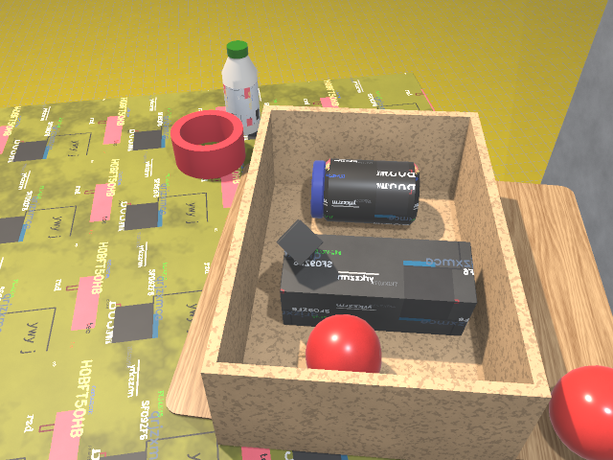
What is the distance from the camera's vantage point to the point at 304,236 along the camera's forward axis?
536 millimetres

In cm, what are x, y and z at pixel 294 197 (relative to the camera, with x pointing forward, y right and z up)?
(75.8, -1.6, 4.3)

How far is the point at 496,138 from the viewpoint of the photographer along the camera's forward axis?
2.38 metres

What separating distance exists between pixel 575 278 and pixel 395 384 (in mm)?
342

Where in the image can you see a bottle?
[241, 86]

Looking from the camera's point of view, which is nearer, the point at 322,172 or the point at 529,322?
the point at 529,322

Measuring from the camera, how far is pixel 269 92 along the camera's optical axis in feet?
3.16

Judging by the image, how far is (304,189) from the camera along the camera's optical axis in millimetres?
770

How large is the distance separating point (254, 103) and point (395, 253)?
1.255ft

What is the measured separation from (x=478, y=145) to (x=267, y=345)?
321 millimetres

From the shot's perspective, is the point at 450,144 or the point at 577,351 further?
the point at 450,144

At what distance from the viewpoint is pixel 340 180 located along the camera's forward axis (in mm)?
670

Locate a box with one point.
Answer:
[382,284]

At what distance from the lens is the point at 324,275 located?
55.9cm

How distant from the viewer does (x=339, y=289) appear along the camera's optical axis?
0.55m

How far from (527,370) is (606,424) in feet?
0.28

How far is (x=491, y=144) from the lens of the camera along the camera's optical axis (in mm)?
2354

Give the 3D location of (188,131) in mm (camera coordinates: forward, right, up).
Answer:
(826, -172, 143)

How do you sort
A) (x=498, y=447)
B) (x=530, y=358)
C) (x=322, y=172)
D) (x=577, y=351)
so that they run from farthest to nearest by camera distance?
(x=322, y=172)
(x=577, y=351)
(x=498, y=447)
(x=530, y=358)

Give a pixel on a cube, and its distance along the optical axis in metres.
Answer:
(299, 241), 0.536 metres

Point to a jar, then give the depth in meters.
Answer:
(365, 191), 0.668 meters
